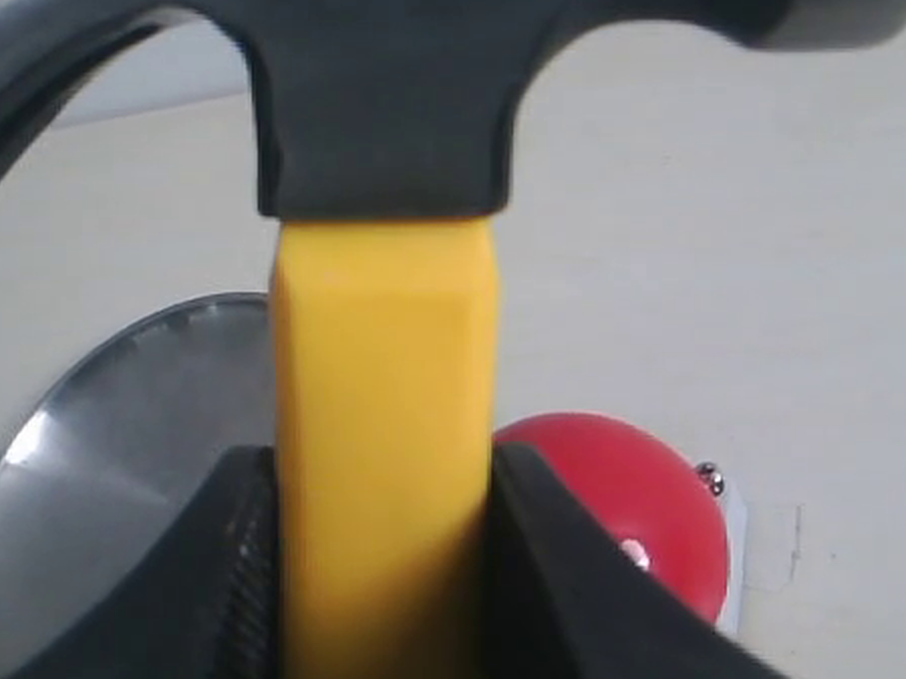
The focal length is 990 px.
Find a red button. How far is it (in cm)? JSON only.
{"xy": [637, 502], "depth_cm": 28.7}
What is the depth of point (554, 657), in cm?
8.0
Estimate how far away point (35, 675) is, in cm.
7.0
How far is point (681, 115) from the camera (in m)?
0.46
